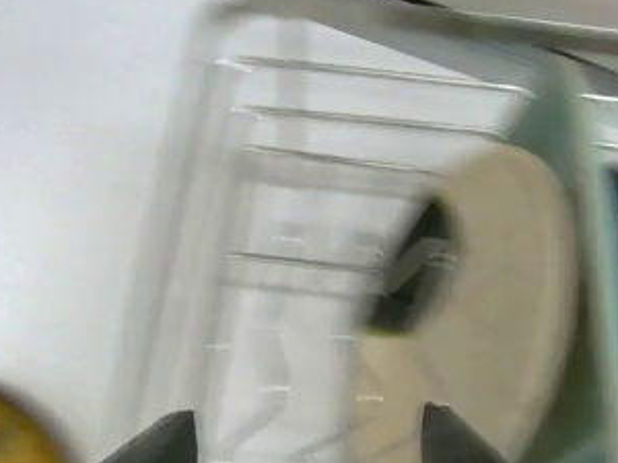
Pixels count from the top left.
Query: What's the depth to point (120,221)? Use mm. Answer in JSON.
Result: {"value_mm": 430}
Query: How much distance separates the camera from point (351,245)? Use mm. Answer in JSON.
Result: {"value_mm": 426}
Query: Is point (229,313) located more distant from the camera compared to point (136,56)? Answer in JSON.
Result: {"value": false}
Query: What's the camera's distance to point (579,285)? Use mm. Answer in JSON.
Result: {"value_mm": 245}
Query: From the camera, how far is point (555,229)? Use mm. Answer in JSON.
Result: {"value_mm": 258}
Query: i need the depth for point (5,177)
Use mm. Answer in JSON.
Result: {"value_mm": 441}
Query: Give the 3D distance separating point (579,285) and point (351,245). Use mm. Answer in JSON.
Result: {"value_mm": 191}
